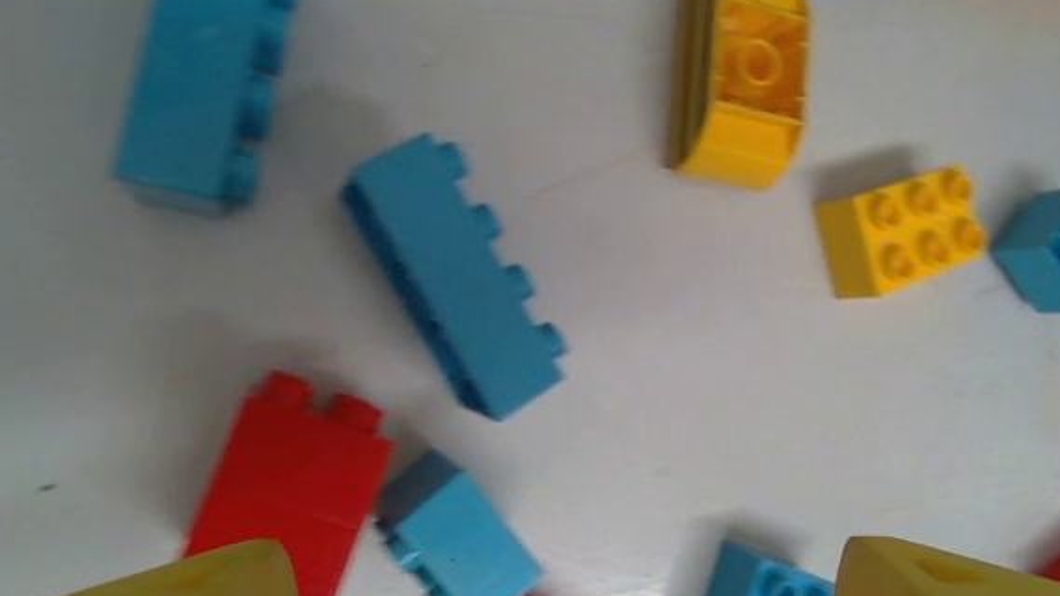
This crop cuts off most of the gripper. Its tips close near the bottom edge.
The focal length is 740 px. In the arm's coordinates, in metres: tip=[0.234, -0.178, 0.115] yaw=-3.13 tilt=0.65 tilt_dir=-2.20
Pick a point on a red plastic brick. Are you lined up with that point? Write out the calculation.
Red plastic brick: at (291, 483)
Going straight down, the gripper lands at: (428, 483)
Offset right in the picture ≈ -0.029 m
Offset up in the picture ≈ 0.003 m
Picture right, in the arm's axes = (cos(yaw), sin(yaw)) = (cos(-3.13), sin(-3.13)) = (-1.000, -0.012)
Picture up, in the arm's axes = (-sin(yaw), cos(yaw)) = (0.012, -1.000)
Move = offset right × picture right + offset up × picture up = -0.029 × (-1.000, -0.012) + 0.003 × (0.012, -1.000) = (0.029, -0.003) m
Goal = tip + move = (0.234, -0.178) + (0.029, -0.003) = (0.263, -0.181) m
Length of the move = √(0.029² + (-0.003)²) = 0.029 m
Lined up (within 0.02 m)? 0.029 ≥ 0.02, so no
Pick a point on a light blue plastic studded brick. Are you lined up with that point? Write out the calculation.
Light blue plastic studded brick: at (459, 539)
Going straight down, the gripper lands at: (428, 483)
Offset right in the picture ≈ 0.006 m
Offset up in the picture ≈ -0.012 m
Picture right, in the arm's axes = (cos(yaw), sin(yaw)) = (cos(-3.13), sin(-3.13)) = (-1.000, -0.012)
Picture up, in the arm's axes = (-sin(yaw), cos(yaw)) = (0.012, -1.000)
Move = offset right × picture right + offset up × picture up = 0.006 × (-1.000, -0.012) + (-0.012) × (0.012, -1.000) = (-0.006, 0.012) m
Goal = tip + move = (0.234, -0.178) + (-0.006, 0.012) = (0.228, -0.166) m
Length of the move = √((-0.006)² + 0.012²) = 0.013 m
Lined up (within 0.02 m)? 0.013 < 0.02, so yes
